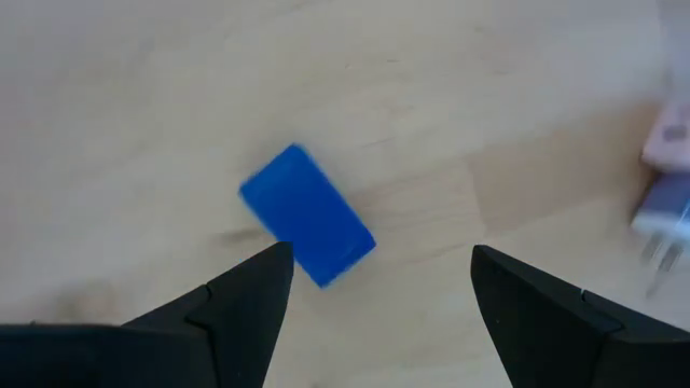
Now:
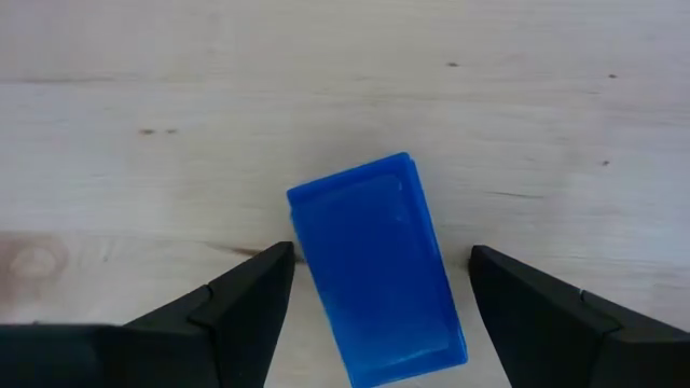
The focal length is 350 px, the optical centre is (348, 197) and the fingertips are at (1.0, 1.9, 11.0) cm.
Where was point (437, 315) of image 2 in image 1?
[353, 228]
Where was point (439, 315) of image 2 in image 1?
[353, 227]
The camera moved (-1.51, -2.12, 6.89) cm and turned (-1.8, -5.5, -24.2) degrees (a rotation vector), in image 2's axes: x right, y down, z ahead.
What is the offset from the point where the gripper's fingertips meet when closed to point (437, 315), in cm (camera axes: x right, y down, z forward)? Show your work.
In image 1: (353, 228)
Lens distortion: small
Corrected for the turn = (353, 228) rotated by (1.8, 5.5, 24.2) degrees = (375, 224)
Parallax in y = 224 - 315 = -91 px
Pixels from centre = 224 - 197 = 27 px
Depth = (focal length · move down - pixels from centre · move ahead) / parallax = (350 · (-2.12) - 27 · 6.89) / (-91) = (-742 - 186.03) / (-91) = -928.03 / (-91) = 10.2 cm
Right of the camera = (x - centre x) · depth / focal length = (437 - 348) · 10.2 / 350 = 2.6 cm
Down from the camera = (y - centre y) · depth / focal length = (315 - 197) · 10.2 / 350 = 3.4 cm
From the fingertips = (right, down, depth) - fingertips = (2.6, 3.4, 10.2) - (1.0, 1.9, 11.0) = (1.6, 1.5, -0.8) cm
Between the fingers? maybe
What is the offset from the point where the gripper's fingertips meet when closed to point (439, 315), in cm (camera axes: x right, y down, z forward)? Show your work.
In image 1: (353, 227)
Lens distortion: small
Corrected for the turn = (353, 227) rotated by (1.8, 5.5, 24.2) degrees = (375, 223)
Parallax in y = 223 - 315 = -92 px
Pixels from centre = 223 - 197 = 26 px
Depth = (focal length · move down - pixels from centre · move ahead) / parallax = (350 · (-2.12) - 26 · 6.89) / (-92) = (-742 - 179.14) / (-92) = -921.14 / (-92) = 10.0 cm
Right of the camera = (x - centre x) · depth / focal length = (439 - 348) · 10.0 / 350 = 2.6 cm
Down from the camera = (y - centre y) · depth / focal length = (315 - 197) · 10.0 / 350 = 3.4 cm
From the fingertips = (right, down, depth) - fingertips = (2.6, 3.4, 10.0) - (1.0, 1.9, 11.0) = (1.6, 1.5, -1.0) cm
Between the fingers? maybe
